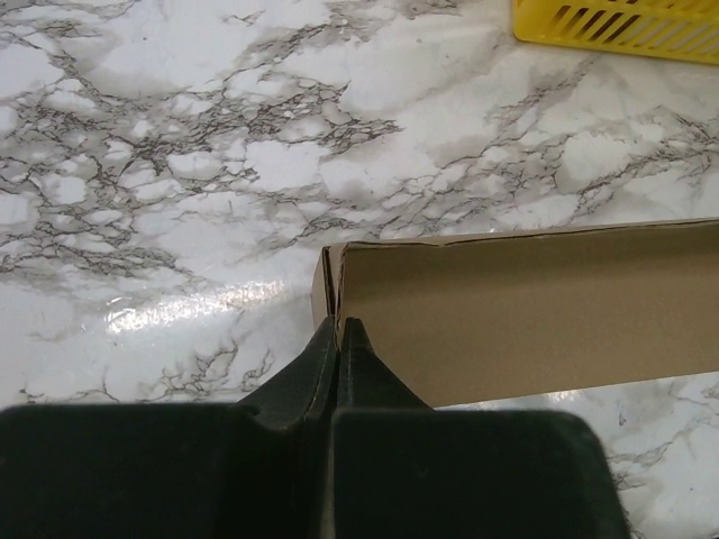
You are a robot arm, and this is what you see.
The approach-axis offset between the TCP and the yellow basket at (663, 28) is 0.296 m.
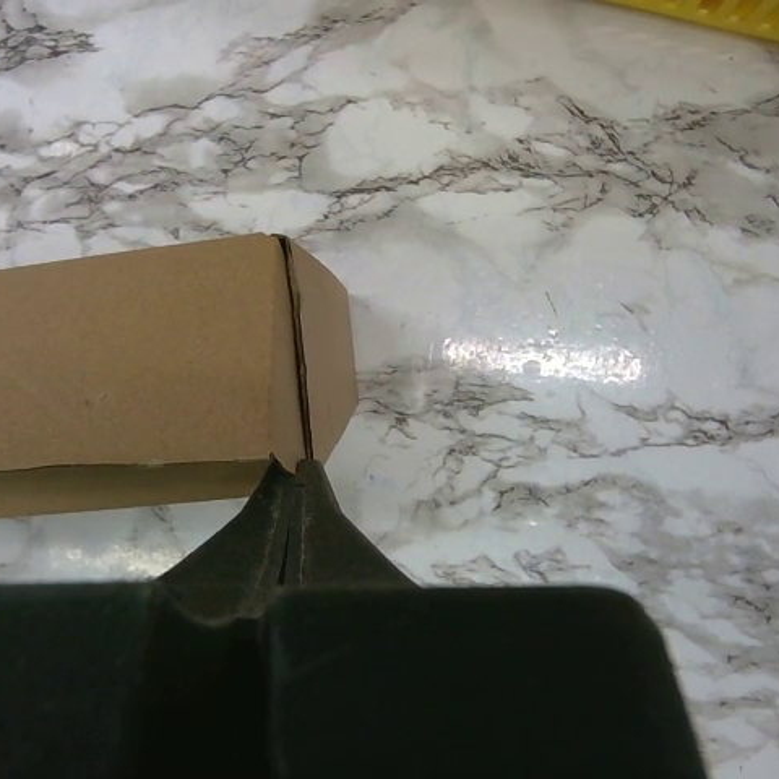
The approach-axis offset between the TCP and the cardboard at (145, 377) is 0.009 m.
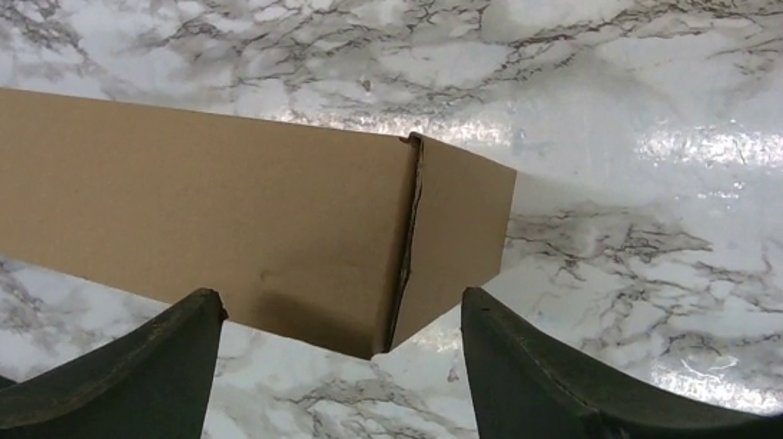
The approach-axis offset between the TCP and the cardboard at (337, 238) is 0.024 m.
